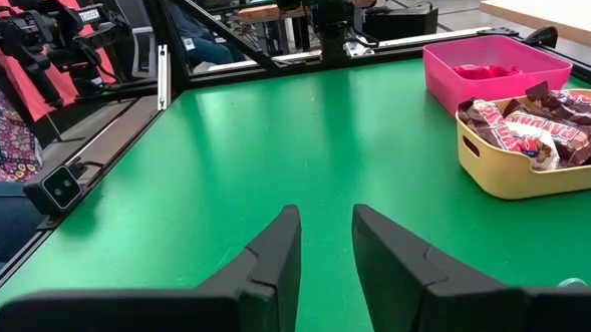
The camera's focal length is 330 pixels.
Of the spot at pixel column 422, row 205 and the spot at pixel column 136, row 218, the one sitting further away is the spot at pixel column 136, row 218.
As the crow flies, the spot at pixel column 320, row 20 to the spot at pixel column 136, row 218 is 0.527 m.
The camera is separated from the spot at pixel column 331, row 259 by 0.278 m.
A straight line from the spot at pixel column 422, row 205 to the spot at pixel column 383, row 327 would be 0.260 m long.
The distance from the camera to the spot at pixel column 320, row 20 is 0.675 m.
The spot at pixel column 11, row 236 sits 0.501 m from the camera.
